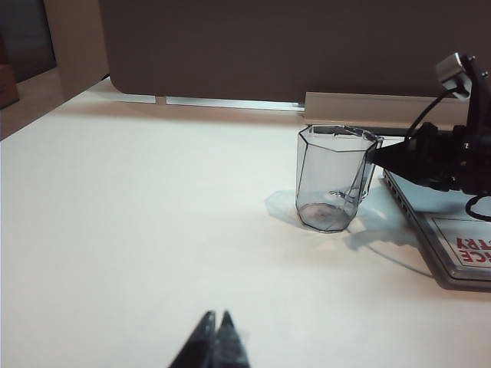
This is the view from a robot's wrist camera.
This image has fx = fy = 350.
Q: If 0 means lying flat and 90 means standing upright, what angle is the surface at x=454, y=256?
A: 1 degree.
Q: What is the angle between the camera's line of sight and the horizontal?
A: 29 degrees.
